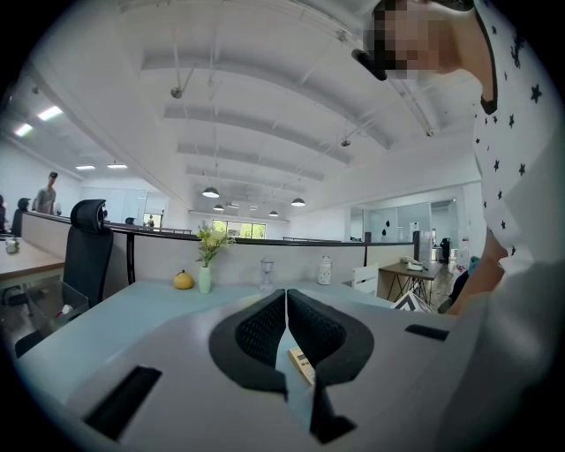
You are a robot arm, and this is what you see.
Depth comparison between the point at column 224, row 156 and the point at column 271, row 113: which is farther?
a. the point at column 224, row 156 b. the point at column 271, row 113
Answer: a
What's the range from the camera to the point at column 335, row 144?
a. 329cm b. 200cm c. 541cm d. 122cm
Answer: a
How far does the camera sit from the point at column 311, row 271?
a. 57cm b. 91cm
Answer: b
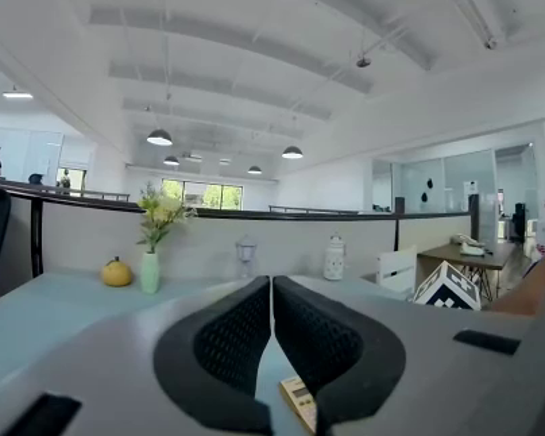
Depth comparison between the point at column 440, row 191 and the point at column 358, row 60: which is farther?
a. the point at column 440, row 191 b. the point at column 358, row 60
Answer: a
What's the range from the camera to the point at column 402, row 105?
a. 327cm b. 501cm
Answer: a
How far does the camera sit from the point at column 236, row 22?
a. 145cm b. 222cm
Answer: b
